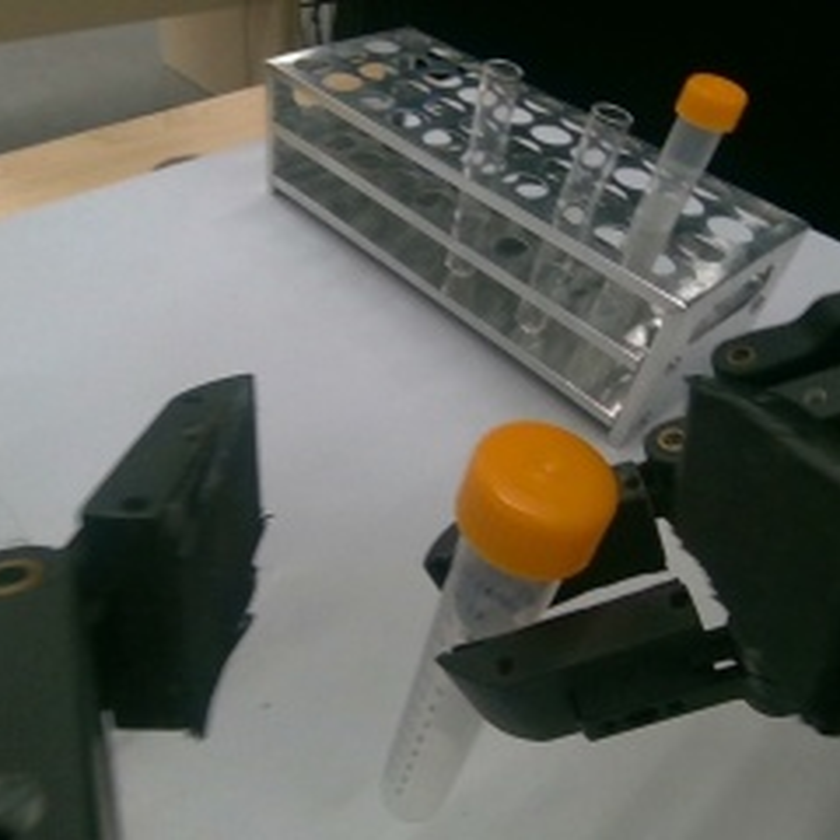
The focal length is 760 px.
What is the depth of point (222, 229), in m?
0.394
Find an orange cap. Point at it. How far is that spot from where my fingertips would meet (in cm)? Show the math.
Where the fingertips would meet: pixel (459, 433), depth ≈ 11.2 cm
Orange cap: pixel (537, 491), depth ≈ 10.1 cm
Ahead = object depth - fingertip depth = 10.1 - 11.2 = -1.1 cm
Right of the fingertips ≈ 0.9 cm
Down from the fingertips ≈ 0.7 cm
Distance = √(ahead² + right² + down²) = √((-1.1)² + 0.9² + 0.7²) = 1.6 cm
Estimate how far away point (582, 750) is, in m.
0.223
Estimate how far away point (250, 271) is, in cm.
37.3
